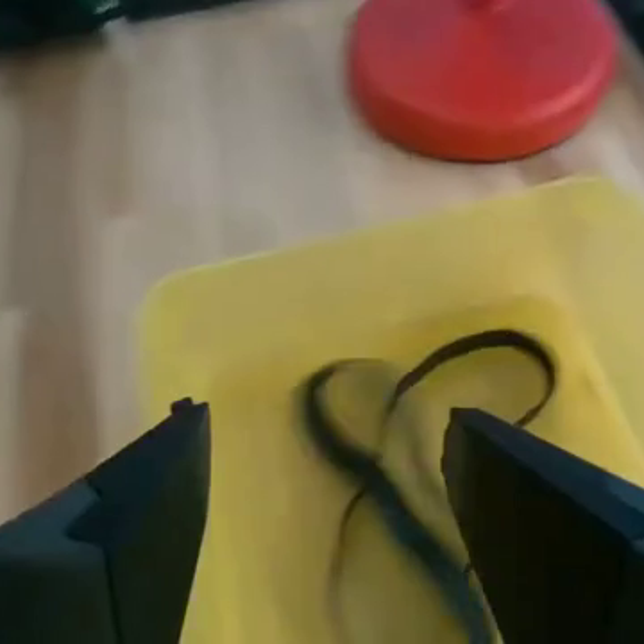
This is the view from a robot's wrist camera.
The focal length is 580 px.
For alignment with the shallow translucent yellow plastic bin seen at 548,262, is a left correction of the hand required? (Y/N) N
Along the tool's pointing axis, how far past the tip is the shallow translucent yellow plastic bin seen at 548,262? Looks like 165 millimeters.
